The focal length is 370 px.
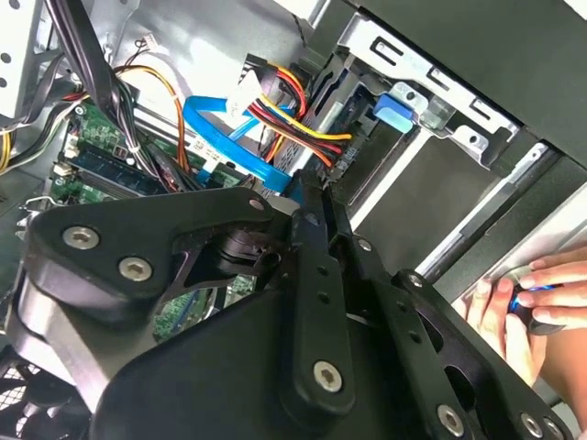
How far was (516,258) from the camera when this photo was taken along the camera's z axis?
1.314 feet

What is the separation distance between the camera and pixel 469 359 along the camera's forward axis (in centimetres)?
9.5

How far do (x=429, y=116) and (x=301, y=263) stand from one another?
106 mm

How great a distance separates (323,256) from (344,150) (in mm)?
73

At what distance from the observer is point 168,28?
271mm

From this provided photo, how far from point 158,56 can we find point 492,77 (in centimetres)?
24.4

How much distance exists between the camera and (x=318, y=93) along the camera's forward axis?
207 millimetres

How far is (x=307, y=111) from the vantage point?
0.213 metres

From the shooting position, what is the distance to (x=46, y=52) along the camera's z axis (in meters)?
0.207

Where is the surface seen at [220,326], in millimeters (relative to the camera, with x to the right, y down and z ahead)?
(-14, 21, 70)

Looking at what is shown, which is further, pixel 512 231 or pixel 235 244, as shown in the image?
pixel 512 231

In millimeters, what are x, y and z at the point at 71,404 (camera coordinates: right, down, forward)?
(-195, 165, 319)

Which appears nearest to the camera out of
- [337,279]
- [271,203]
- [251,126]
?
[337,279]

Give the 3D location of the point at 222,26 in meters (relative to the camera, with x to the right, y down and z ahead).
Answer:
(-0.052, -0.145, 0.272)

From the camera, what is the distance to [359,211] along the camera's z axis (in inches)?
7.07

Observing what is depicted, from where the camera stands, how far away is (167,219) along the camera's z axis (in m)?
0.086

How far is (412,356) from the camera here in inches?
2.97

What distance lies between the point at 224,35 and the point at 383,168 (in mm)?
183

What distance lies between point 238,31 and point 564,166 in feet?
0.759

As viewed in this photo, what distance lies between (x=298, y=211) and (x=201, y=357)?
66 millimetres

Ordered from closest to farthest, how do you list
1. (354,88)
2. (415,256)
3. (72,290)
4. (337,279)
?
(72,290), (337,279), (354,88), (415,256)

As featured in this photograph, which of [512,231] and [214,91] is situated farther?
[214,91]

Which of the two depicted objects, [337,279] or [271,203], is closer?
[337,279]
